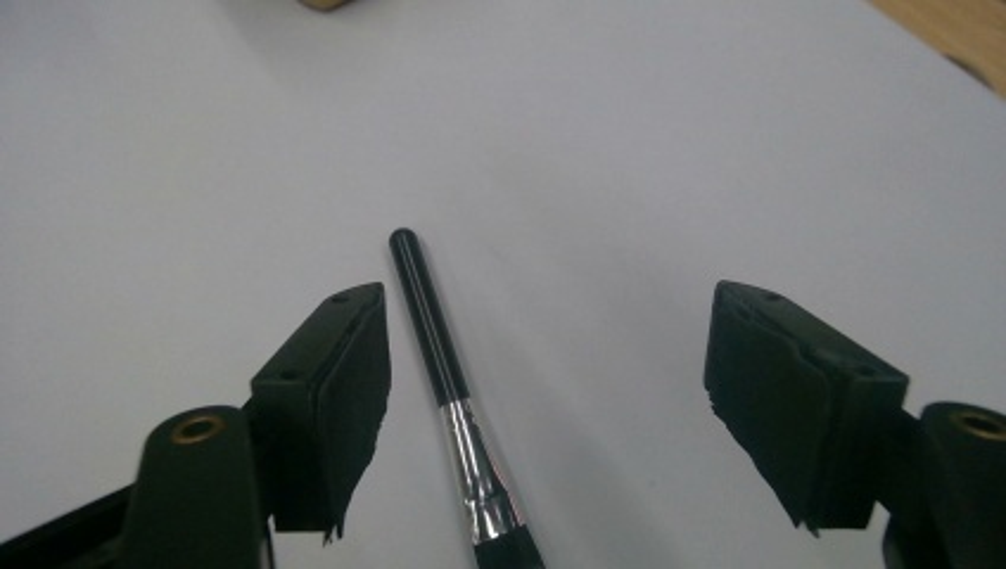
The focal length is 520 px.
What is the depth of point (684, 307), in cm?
20.2
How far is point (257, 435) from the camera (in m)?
0.069
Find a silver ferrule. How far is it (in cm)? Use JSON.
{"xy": [494, 518], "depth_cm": 17.0}
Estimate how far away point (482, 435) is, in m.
0.181
